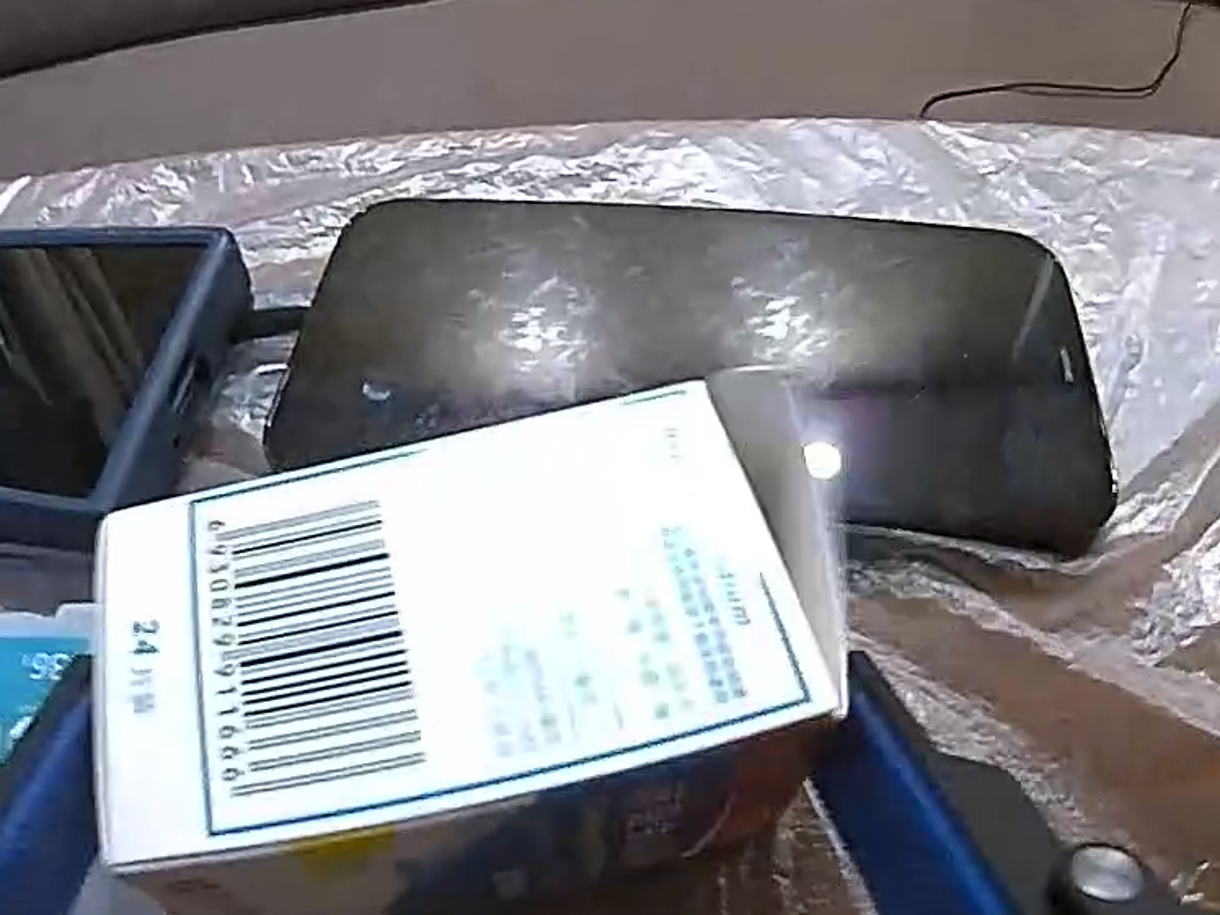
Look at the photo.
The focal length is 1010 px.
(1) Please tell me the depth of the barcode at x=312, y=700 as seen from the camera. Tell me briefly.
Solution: The barcode at x=312, y=700 lies at roughly 9.9 cm from the camera.
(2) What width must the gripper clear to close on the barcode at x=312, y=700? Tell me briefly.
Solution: To fit around the barcode at x=312, y=700, the fingers should spread 2.1 cm.
